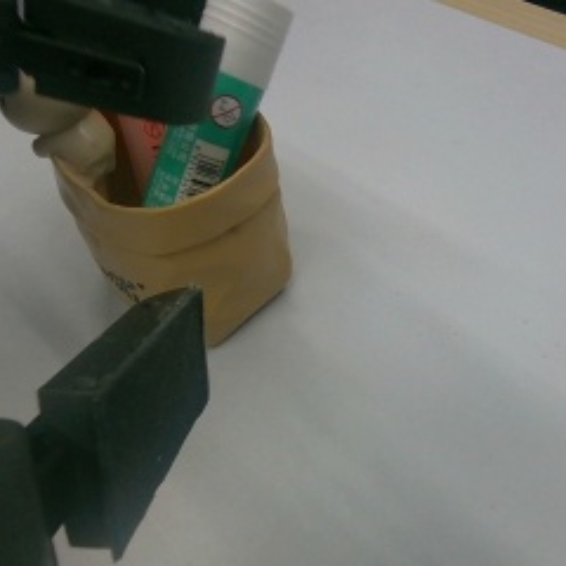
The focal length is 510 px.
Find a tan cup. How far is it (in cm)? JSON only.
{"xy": [208, 241], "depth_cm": 16.3}
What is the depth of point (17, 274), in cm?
23.1
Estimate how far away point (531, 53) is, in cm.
35.9
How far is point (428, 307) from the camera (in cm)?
21.9
